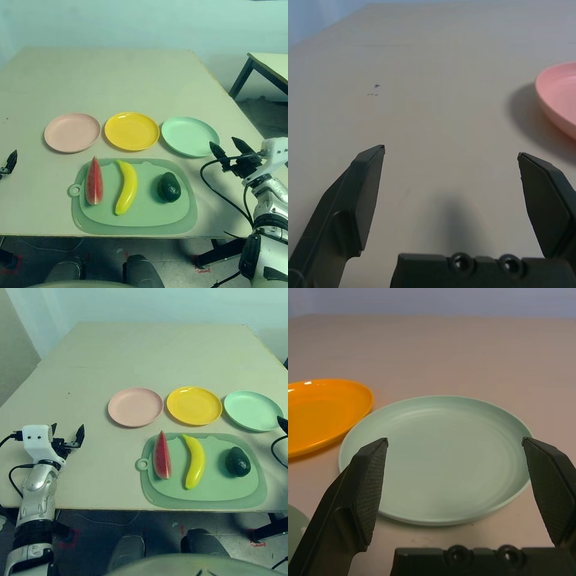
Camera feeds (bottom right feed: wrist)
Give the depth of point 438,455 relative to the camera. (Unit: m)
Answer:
0.246 m
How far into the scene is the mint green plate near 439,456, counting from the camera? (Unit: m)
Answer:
0.243 m
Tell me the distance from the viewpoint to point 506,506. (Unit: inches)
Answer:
7.7 in
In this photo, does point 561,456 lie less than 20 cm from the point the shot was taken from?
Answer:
Yes
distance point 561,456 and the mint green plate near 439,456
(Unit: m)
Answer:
0.155 m
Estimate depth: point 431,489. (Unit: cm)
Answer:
21.0 cm
